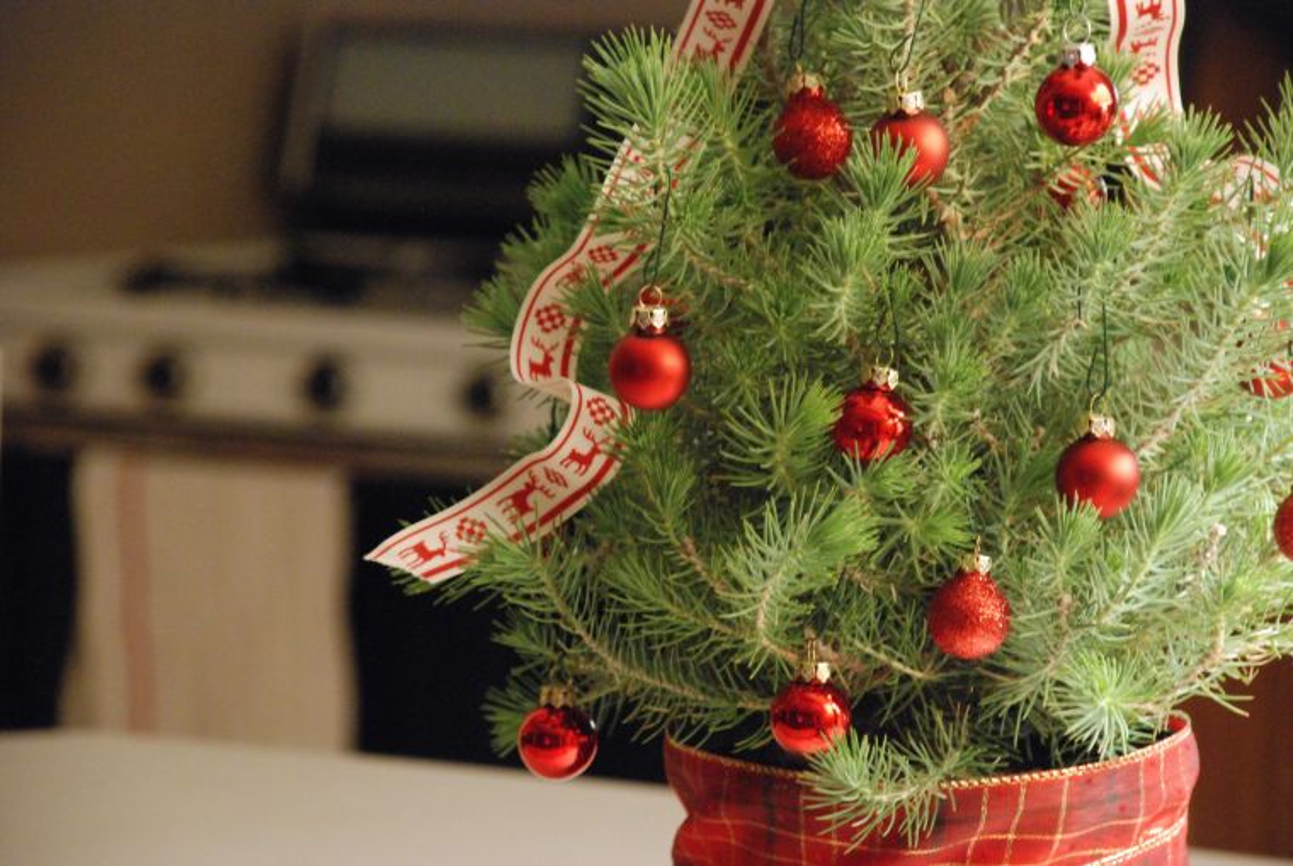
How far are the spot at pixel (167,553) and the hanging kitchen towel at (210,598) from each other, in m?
0.09 m.
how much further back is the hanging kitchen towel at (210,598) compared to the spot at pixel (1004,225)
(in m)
2.32 m.
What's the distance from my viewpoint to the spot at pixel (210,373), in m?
3.64 m.
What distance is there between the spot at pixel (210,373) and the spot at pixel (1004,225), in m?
2.39 m.
